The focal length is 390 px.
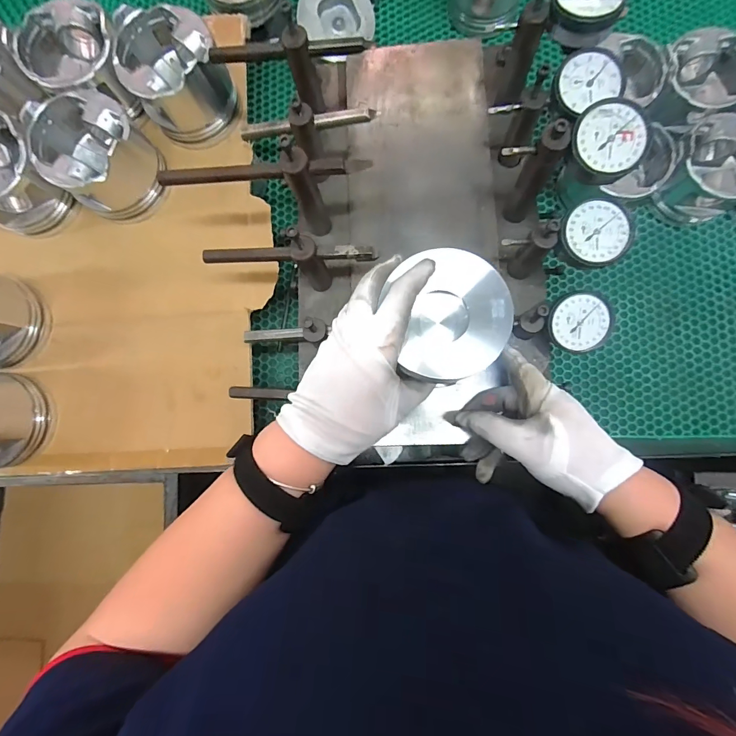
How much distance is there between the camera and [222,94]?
16.69 inches

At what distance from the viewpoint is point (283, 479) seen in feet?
0.916

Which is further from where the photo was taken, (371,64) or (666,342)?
(666,342)

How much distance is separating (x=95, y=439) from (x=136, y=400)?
0.064 metres

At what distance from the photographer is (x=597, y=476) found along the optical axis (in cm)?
27.0

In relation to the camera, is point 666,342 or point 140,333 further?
point 666,342

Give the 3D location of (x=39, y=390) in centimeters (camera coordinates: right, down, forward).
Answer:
(-36.2, 2.4, 42.7)

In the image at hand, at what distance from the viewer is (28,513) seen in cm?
109.0

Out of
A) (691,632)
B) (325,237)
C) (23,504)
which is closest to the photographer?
(691,632)

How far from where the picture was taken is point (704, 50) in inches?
19.14

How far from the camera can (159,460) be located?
0.426 meters

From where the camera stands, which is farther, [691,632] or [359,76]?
[359,76]

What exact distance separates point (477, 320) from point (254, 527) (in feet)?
0.731

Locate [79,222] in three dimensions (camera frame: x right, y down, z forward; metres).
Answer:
(-0.343, -0.173, 0.461)

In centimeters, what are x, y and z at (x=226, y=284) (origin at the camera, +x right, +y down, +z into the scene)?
(-15.8, -9.3, 43.3)

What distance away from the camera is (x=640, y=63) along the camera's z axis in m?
0.498

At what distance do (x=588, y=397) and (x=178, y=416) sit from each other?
0.504 metres

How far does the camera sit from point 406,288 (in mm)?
277

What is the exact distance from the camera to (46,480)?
0.650 metres

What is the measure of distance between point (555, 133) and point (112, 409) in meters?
0.506

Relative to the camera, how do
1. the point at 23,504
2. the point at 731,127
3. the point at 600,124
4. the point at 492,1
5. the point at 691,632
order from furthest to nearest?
the point at 23,504 → the point at 492,1 → the point at 731,127 → the point at 600,124 → the point at 691,632

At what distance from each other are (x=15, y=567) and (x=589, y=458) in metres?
1.475

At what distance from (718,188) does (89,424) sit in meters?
0.769
